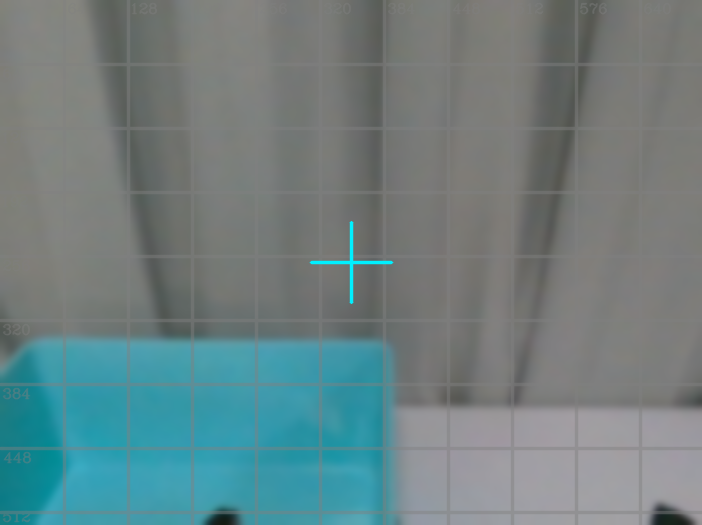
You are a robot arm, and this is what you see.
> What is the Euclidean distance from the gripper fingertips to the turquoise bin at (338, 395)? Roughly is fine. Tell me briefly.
Looks like 0.38 metres.
